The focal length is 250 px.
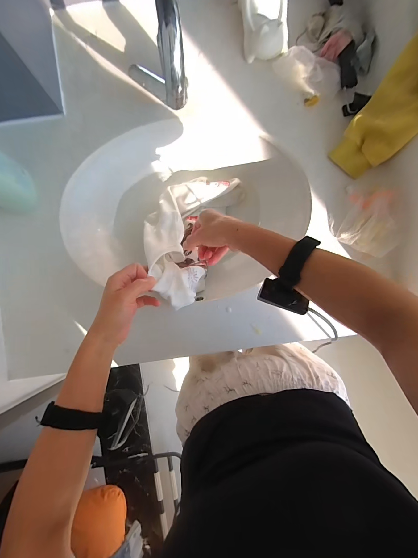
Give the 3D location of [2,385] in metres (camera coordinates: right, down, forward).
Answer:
(-0.383, 0.200, 0.435)

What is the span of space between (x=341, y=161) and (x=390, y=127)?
79 millimetres

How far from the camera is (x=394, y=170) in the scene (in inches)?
17.64

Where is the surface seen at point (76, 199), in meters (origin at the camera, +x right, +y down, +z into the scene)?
(-0.269, -0.159, 0.506)

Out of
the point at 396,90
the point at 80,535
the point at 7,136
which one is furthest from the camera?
the point at 80,535

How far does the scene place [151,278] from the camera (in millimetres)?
350

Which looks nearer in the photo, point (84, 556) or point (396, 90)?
point (396, 90)

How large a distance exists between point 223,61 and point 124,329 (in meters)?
0.547

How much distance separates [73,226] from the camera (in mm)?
511

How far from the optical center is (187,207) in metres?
0.600

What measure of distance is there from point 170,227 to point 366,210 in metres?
0.380

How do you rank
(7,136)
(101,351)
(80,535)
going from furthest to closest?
(80,535), (7,136), (101,351)

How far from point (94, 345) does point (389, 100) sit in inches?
23.29

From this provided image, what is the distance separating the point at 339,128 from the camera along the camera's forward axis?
1.651 ft

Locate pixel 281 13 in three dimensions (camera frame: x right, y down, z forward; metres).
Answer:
(0.132, -0.484, 0.493)

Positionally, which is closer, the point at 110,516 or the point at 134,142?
the point at 134,142

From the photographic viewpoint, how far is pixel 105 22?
1.705 feet

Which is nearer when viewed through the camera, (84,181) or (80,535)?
(84,181)

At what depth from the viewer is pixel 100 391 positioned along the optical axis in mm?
304

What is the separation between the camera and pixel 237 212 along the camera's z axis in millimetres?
627

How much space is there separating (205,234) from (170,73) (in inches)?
7.29

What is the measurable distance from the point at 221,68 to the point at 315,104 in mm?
198

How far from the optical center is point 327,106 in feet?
1.662
